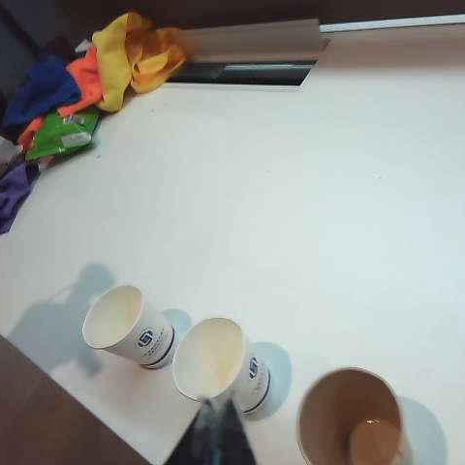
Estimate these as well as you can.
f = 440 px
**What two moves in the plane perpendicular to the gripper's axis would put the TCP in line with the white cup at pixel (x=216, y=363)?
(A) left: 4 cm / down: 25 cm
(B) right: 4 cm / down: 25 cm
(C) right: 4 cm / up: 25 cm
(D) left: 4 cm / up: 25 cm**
A

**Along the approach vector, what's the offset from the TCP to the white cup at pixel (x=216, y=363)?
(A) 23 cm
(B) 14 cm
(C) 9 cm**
A

